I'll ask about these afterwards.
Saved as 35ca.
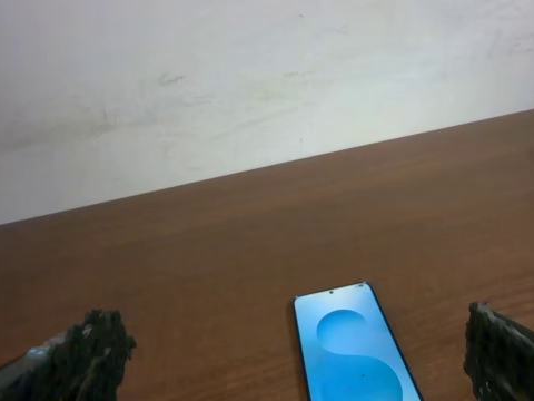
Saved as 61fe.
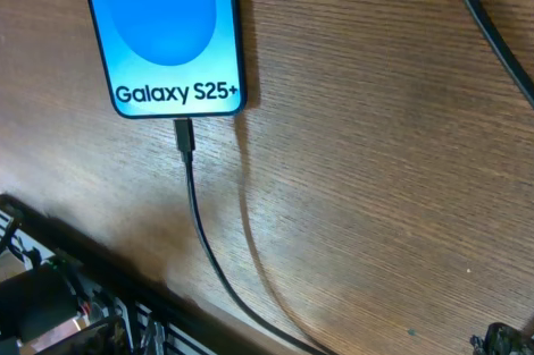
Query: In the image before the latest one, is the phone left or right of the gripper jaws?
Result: right
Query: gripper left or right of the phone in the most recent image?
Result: right
